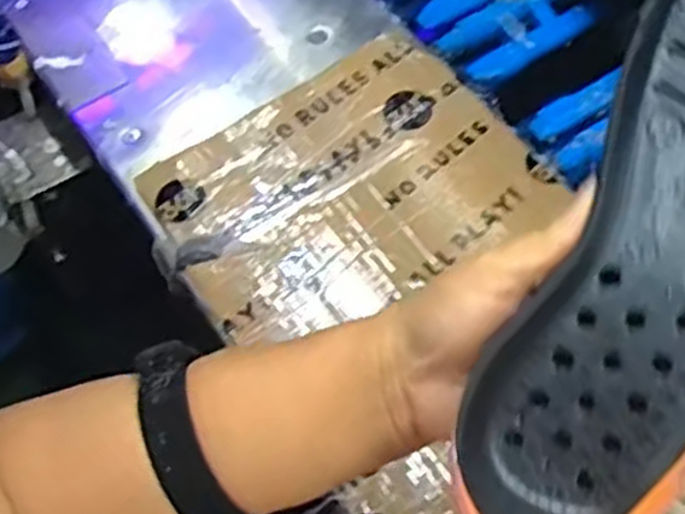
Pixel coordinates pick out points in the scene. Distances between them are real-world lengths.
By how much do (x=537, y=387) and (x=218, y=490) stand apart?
0.136 metres

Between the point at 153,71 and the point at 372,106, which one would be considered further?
the point at 153,71

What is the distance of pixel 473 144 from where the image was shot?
22.44 inches

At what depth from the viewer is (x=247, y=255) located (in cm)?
54.6

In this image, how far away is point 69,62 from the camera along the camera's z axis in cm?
64.8

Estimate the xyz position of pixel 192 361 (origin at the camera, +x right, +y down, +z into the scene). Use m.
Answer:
(-0.062, 0.044, 0.363)

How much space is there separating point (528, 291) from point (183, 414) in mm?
144

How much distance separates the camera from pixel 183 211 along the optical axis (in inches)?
22.19

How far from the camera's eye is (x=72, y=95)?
63.9 cm

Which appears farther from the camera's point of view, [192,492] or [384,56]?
[384,56]

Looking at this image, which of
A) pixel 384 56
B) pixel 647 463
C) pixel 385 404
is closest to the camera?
pixel 647 463

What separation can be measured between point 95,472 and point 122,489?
0.012 metres

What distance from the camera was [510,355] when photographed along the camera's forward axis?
291 millimetres

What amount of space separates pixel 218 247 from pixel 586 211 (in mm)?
301

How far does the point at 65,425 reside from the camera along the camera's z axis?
35.2 cm

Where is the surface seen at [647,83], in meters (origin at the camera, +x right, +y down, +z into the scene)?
(0.107, -0.061, 0.293)

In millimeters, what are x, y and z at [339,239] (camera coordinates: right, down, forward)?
(-1, -11, 544)

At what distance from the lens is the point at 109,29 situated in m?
0.669

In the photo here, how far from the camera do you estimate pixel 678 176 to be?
0.954ft

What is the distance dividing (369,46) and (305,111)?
0.235 ft

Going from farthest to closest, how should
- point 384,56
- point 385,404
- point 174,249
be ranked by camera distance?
point 384,56 → point 174,249 → point 385,404

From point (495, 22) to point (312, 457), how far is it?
1.496ft
